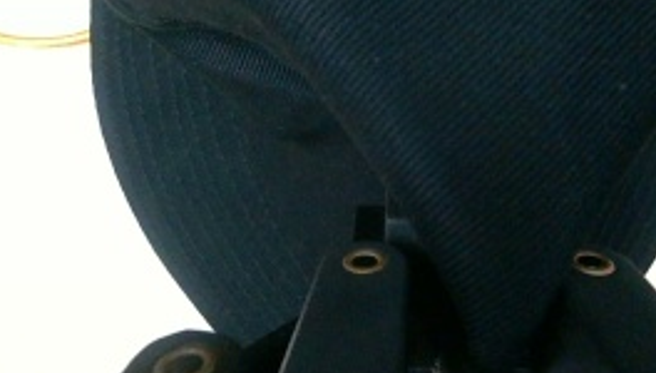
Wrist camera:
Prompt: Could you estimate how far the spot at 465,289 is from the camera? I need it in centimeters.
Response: 7.6 cm.

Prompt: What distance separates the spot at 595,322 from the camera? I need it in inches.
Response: 2.5 in.

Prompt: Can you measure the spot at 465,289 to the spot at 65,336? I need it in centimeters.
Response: 25.9 cm.

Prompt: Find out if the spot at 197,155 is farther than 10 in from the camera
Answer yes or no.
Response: No.

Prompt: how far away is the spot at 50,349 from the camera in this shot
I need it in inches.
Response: 11.1 in.

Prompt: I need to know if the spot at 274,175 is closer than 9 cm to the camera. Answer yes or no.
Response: No.

